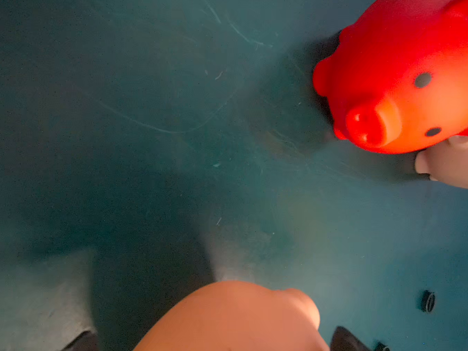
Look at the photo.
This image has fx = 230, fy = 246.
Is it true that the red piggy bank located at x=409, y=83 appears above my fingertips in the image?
Yes.

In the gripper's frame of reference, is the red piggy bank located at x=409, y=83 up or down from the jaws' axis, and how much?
8.1 centimeters up.

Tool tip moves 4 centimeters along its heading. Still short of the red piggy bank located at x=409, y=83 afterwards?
Yes.

